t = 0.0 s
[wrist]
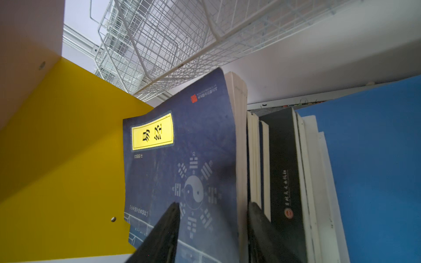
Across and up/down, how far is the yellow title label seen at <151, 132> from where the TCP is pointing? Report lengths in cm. left 6.5, then up 0.9
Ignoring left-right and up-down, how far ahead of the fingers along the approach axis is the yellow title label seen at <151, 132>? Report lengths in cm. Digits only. 8.2
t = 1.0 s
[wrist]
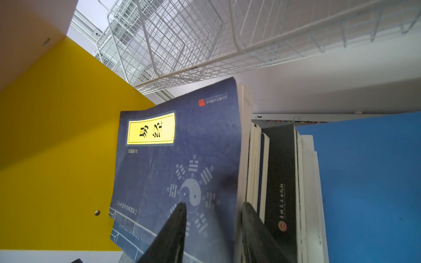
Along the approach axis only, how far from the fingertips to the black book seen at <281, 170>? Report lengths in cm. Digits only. 3.7
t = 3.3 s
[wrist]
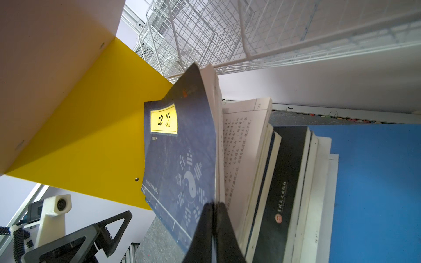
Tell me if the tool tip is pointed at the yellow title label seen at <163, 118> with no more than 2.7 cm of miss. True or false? False
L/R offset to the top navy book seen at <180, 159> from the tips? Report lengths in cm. left 2.8
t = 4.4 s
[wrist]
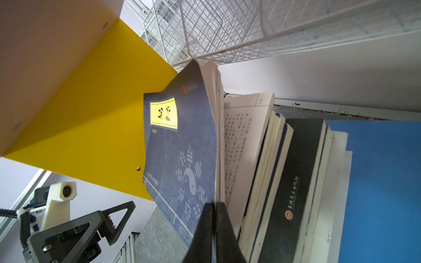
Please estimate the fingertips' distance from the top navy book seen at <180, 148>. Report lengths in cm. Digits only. 5.9
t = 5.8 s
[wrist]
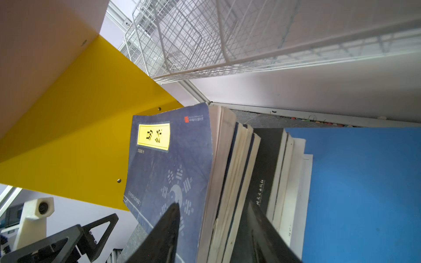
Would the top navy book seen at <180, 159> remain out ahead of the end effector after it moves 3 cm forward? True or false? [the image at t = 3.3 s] True
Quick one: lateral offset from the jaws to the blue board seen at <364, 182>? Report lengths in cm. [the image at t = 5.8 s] right 15.6
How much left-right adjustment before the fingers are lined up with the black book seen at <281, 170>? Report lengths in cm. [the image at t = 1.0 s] right 6.2
